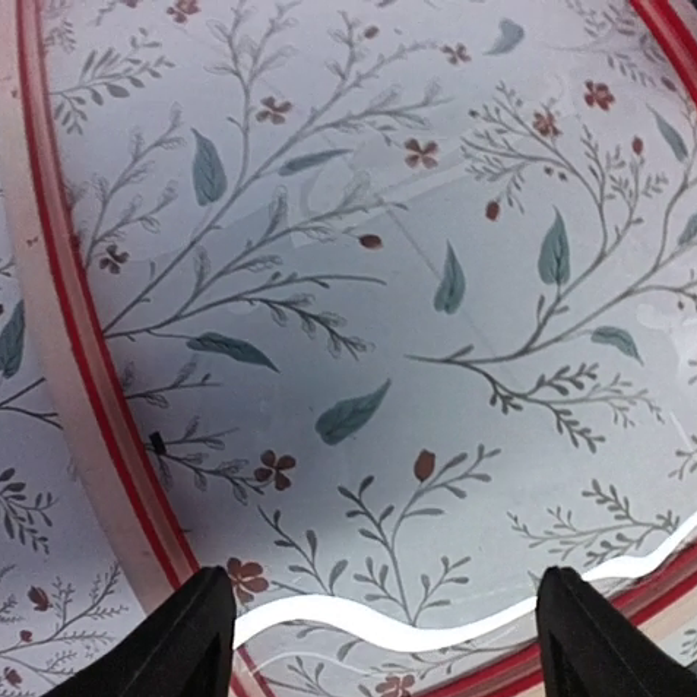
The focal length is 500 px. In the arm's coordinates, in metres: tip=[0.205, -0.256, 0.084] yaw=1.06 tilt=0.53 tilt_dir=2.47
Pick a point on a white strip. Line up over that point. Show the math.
White strip: pixel (338, 612)
Going straight down, the gripper lands at: (365, 504)
Offset right in the picture ~ -0.011 m
Offset up in the picture ~ -0.044 m
Picture right, in the arm's axes = (cos(yaw), sin(yaw)) = (cos(1.06), sin(1.06)) = (0.489, 0.872)
Picture up, in the arm's axes = (-sin(yaw), cos(yaw)) = (-0.872, 0.489)
Move = offset right * picture right + offset up * picture up = -0.011 * (0.489, 0.872) + (-0.044) * (-0.872, 0.489) = (0.033, -0.031) m
New position = tip + move = (0.205, -0.256) + (0.033, -0.031) = (0.238, -0.287) m
Length of the move = sqrt(0.033**2 + (-0.031)**2) = 0.045 m
Lined up already (within 0.02 m)? 0.045 >= 0.02, so no
